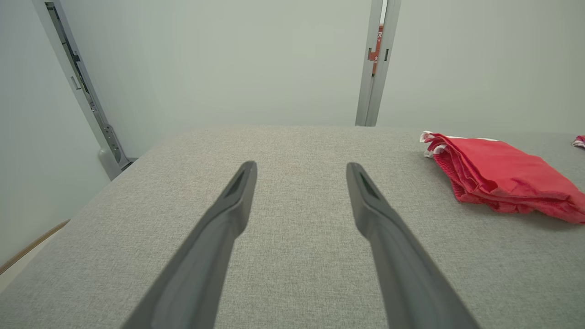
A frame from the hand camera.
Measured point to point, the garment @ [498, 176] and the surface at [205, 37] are 791 mm apart.
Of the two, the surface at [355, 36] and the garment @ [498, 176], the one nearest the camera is the garment @ [498, 176].
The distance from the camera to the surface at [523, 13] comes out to 601 mm.
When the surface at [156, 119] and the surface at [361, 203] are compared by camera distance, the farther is the surface at [156, 119].
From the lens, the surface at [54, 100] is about 528 mm away.
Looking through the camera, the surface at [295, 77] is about 747 mm away.
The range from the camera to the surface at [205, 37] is 698 mm.
